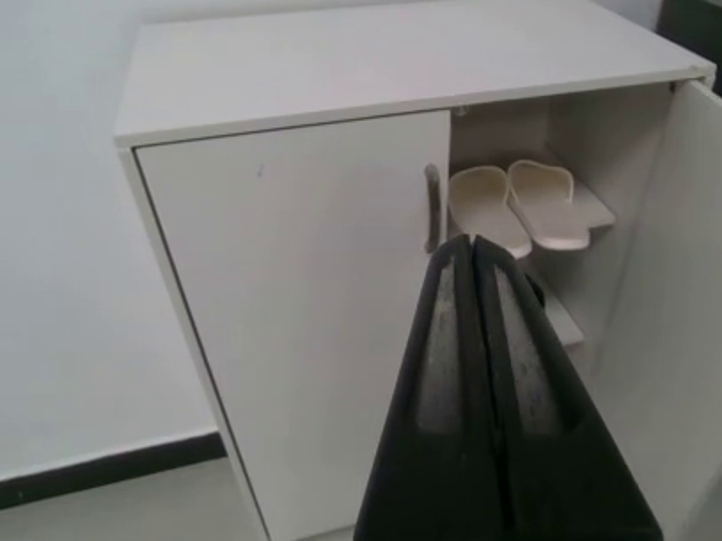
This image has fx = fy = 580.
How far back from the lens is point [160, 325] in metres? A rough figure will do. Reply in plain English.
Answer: The camera is 0.78 meters from point [160, 325].
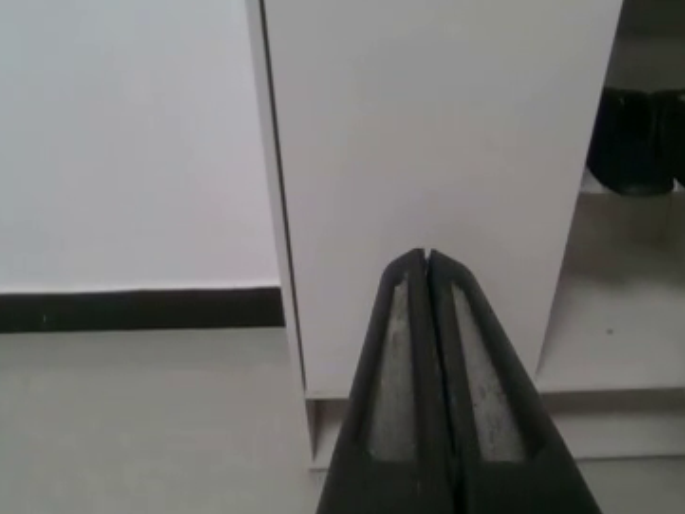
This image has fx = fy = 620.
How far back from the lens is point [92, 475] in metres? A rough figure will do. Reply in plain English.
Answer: The camera is 0.66 meters from point [92, 475].
